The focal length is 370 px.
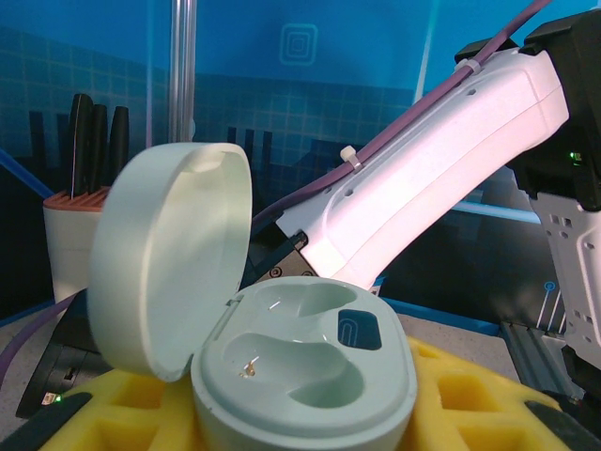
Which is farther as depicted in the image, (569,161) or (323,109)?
(323,109)

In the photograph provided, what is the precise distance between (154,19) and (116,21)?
98 millimetres

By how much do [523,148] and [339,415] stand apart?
216 mm

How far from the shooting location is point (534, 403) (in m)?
0.06

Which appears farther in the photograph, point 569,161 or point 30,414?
point 569,161

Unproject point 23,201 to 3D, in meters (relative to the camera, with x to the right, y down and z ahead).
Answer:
(-0.419, -0.035, 0.548)

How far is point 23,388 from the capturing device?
404 mm

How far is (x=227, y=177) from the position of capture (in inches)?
3.56

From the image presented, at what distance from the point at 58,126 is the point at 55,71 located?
0.08 metres

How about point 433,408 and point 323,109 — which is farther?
point 323,109

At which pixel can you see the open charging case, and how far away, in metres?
(305, 362), 0.068 metres

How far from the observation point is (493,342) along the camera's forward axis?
612mm

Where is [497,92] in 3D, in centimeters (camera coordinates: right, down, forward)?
(10.9, -7.3, 20.1)

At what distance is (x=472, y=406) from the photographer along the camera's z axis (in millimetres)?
70

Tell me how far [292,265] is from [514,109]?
0.15 m

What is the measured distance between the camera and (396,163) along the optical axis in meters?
0.20

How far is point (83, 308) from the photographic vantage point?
0.18 m

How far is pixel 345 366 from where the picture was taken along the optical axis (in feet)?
0.21
